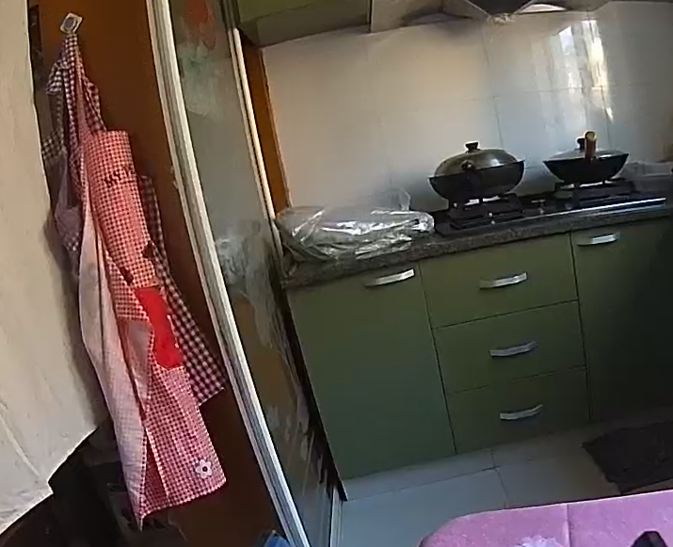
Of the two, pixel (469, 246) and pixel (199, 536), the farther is pixel (469, 246).
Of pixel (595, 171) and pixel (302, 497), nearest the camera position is pixel (302, 497).
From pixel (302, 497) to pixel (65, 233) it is 2.9 feet.
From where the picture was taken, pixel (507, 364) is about 5.8 feet away.
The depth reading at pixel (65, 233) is 3.6 feet.
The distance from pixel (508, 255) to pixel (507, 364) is 1.2 feet.
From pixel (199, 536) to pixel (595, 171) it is 5.4 feet.
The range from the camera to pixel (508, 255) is 5.6 feet.
